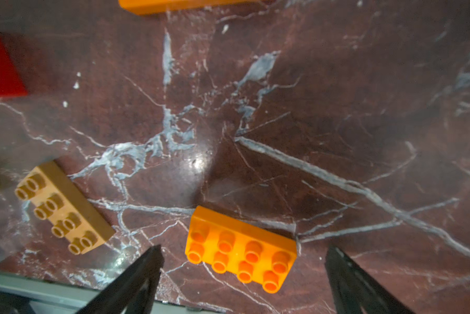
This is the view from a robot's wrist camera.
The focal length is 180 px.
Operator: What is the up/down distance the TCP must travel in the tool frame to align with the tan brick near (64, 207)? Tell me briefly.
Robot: Estimate: 0.003 m up.
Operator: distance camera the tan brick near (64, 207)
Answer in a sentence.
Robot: That's 0.121 m.
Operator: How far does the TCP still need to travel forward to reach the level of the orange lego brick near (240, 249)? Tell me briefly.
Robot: Close to 0.008 m.
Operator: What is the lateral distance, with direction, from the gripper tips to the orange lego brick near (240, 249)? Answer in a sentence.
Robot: It's 0.002 m to the left.
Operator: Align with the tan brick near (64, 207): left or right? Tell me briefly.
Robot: Left!
